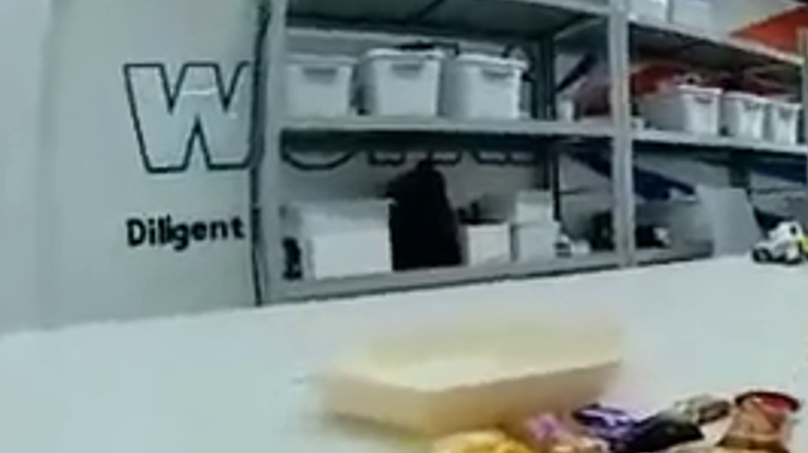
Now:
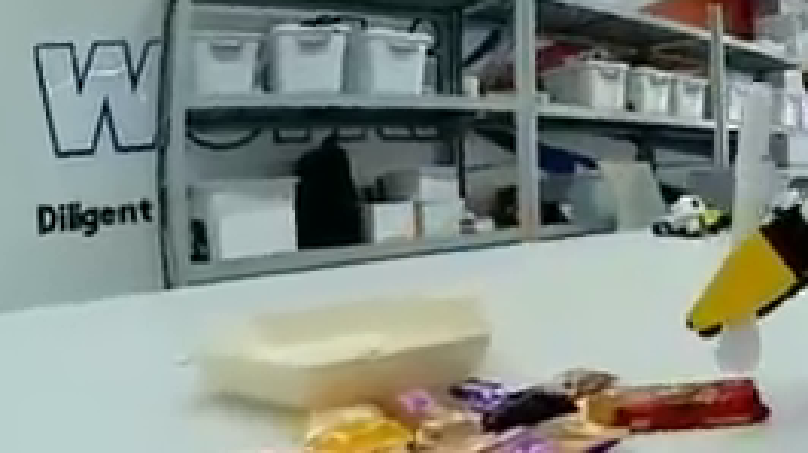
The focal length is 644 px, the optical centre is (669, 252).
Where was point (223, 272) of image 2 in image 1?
[319, 290]
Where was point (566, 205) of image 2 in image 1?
[662, 229]
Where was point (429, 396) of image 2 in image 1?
[556, 421]
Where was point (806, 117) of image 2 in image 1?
out of view
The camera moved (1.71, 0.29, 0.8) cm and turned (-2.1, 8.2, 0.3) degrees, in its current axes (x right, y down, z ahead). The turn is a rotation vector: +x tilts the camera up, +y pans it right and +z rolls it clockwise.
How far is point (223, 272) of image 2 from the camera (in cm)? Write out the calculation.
In image 1: (319, 290)
Lens distortion: too large to triangulate
Estimated depth ≈ 175.2 cm
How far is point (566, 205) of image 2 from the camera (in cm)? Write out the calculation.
In image 1: (662, 229)
Lens distortion: small
With the camera's turn undone = (662, 229) rotated by (2.1, -8.2, -0.3) degrees = (569, 205)
Shift in x = 569 − 566 = 3 px, too small to triangulate
Estimated depth ≈ 292.0 cm
